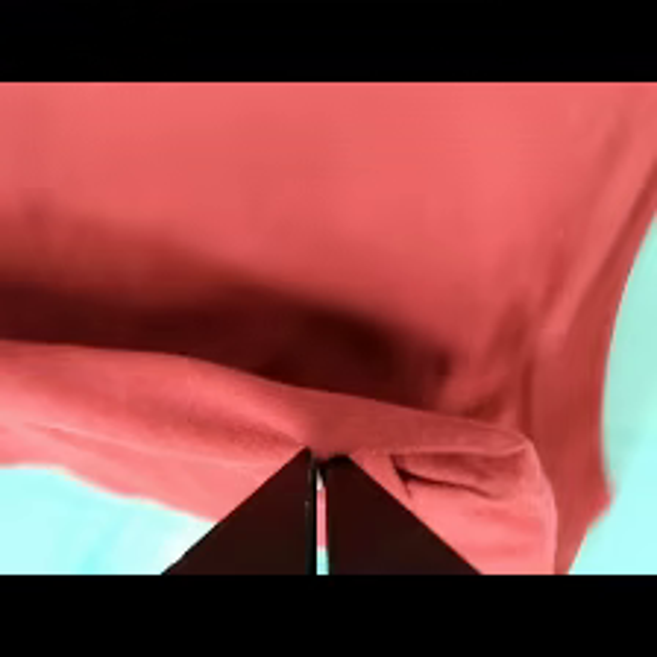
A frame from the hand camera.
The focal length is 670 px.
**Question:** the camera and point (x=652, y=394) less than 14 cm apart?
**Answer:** no

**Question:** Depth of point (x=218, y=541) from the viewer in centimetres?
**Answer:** 11.4 cm

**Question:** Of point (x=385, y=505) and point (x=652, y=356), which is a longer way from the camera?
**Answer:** point (x=652, y=356)

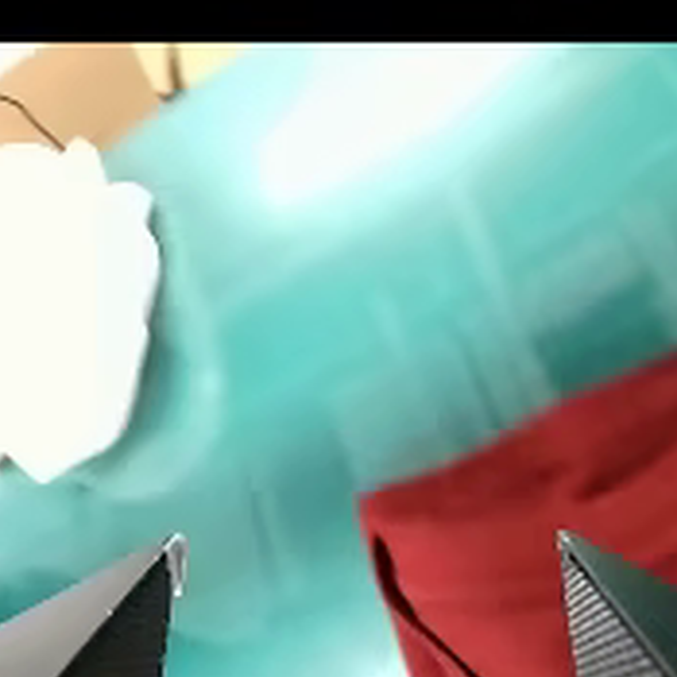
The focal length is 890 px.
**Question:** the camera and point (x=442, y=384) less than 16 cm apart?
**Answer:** no

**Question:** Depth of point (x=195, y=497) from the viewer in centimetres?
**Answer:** 43.3 cm

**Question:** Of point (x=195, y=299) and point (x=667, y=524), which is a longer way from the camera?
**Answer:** point (x=195, y=299)

